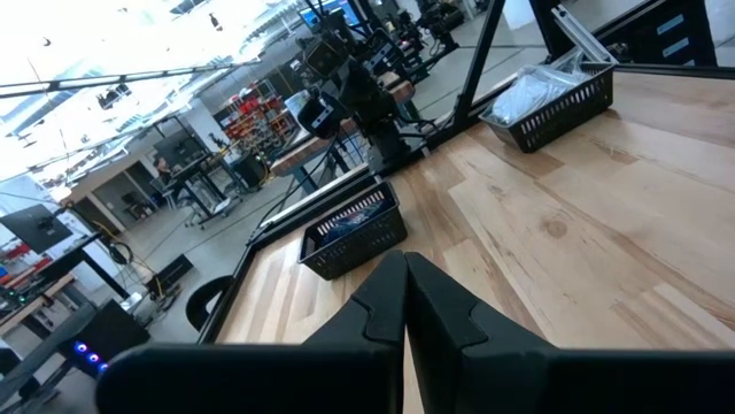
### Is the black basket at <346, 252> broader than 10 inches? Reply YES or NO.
NO.

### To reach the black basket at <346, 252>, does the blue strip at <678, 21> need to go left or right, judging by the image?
Left.

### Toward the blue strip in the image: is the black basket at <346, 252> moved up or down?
Up.

